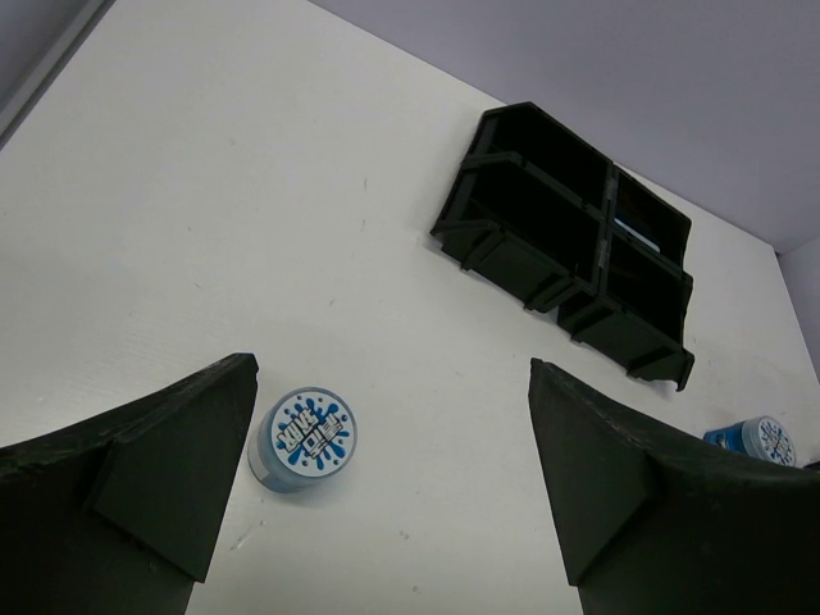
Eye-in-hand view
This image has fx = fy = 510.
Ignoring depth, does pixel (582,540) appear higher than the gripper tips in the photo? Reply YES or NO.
NO.
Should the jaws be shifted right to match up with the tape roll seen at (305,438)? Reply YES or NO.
NO.
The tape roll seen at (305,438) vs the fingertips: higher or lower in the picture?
Lower.
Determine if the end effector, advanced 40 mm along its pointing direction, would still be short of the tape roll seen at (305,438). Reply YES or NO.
YES.
